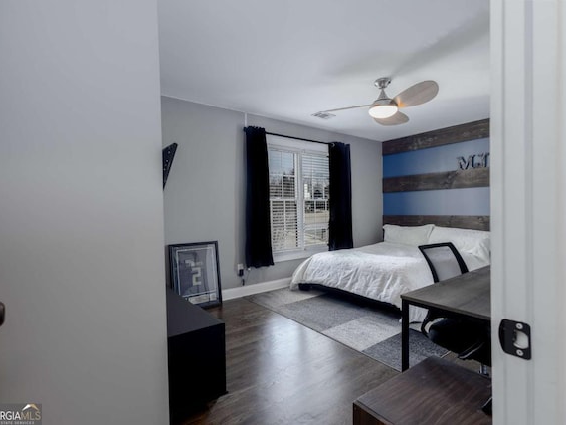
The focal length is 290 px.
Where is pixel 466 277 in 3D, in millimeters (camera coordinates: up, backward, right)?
(-433, -1873, 1227)

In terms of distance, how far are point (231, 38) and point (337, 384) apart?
260 cm

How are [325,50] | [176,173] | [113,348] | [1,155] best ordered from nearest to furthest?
[1,155] < [113,348] < [325,50] < [176,173]

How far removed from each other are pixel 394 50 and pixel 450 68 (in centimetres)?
69

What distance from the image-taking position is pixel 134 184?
114 cm

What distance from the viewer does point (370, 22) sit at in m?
2.00

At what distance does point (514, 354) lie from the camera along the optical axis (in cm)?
53

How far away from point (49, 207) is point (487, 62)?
3330mm

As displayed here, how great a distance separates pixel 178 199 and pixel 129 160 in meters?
2.39

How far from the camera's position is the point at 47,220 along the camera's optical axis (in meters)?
0.98

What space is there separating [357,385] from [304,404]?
15.6 inches

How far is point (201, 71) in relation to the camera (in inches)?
108

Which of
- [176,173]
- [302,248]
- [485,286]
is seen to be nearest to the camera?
[485,286]

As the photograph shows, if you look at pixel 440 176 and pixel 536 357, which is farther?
pixel 440 176

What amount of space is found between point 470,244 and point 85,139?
4.26 metres

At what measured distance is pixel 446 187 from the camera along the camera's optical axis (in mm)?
4575

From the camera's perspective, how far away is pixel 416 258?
3.35 m

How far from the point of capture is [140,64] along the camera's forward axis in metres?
1.15

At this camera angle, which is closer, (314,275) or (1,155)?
(1,155)

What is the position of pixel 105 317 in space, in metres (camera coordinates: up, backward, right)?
(-0.38, -1.09, -0.64)

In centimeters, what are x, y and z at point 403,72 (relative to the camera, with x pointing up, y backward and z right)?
(134, -270, 115)

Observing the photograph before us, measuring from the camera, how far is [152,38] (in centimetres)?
118

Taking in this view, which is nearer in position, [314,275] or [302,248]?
[314,275]
